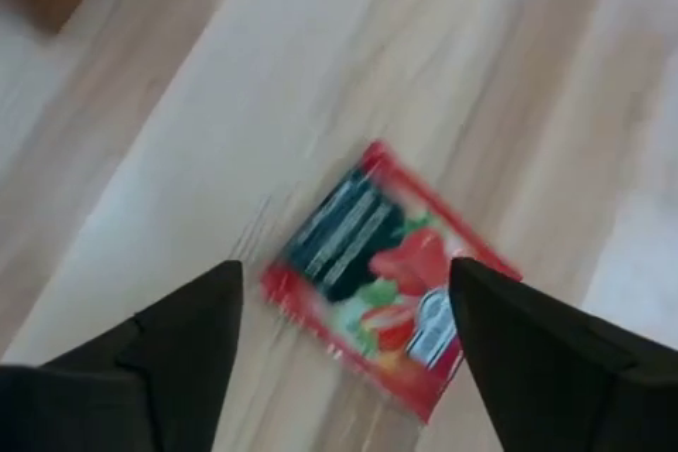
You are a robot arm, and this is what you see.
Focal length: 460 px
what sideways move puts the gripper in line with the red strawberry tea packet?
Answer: right: 6 millimeters
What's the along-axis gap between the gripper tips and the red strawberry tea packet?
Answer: 40 millimeters
